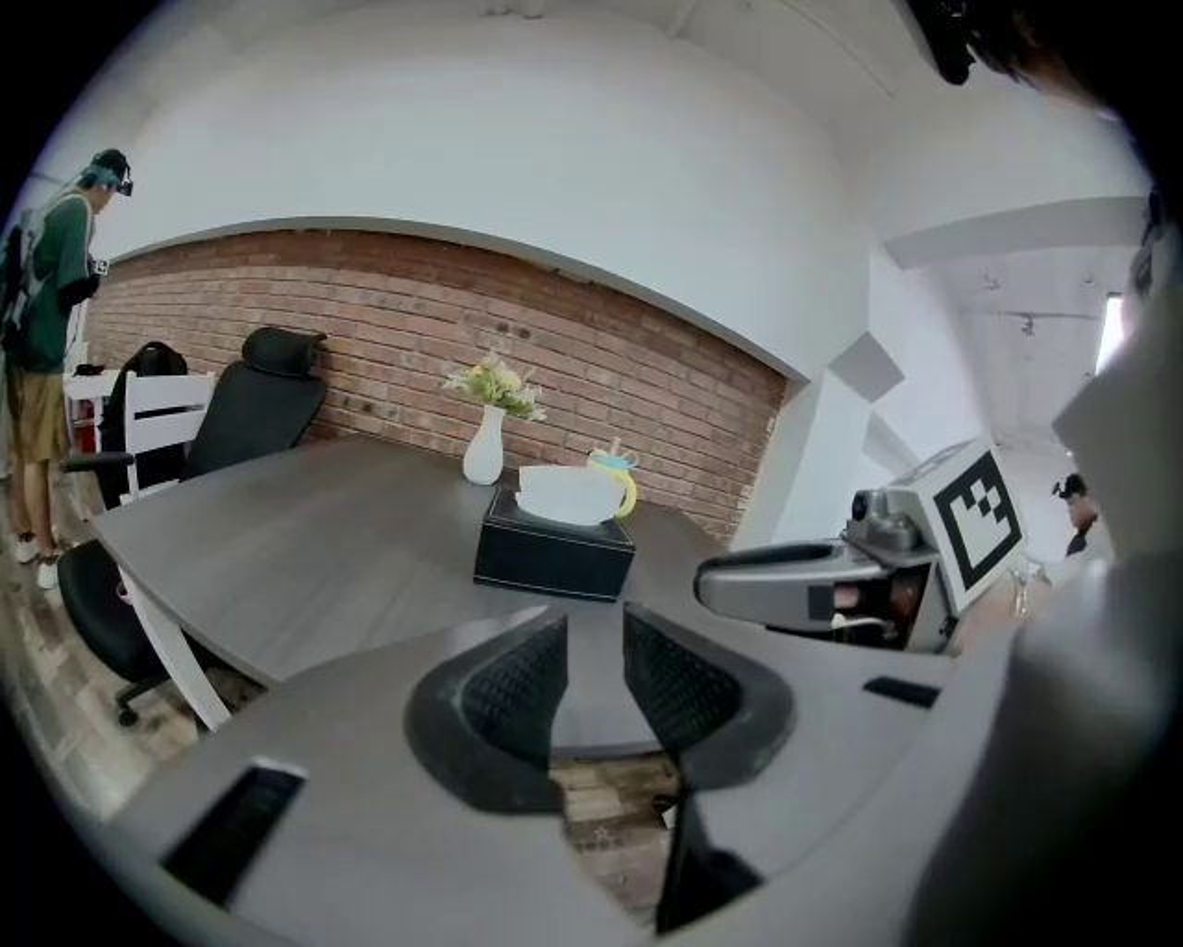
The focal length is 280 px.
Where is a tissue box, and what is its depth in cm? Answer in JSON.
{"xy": [531, 553], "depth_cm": 34.7}
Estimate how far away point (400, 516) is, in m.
0.423
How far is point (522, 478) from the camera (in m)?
0.401
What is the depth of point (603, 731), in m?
0.192
